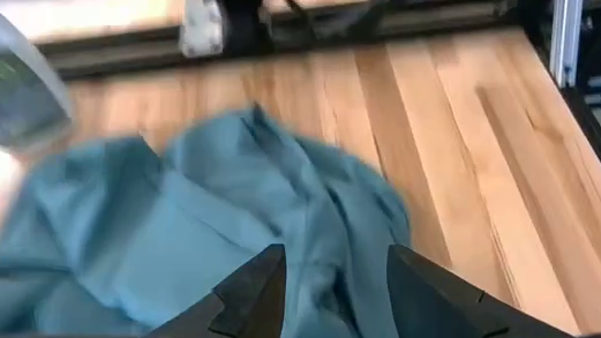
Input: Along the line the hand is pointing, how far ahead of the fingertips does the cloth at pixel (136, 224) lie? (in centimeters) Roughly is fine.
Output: 22 cm.
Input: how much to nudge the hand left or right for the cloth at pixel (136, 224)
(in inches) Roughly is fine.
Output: 7 in to the left.
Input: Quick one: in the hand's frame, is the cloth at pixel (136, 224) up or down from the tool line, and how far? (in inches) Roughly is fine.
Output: 3 in down.
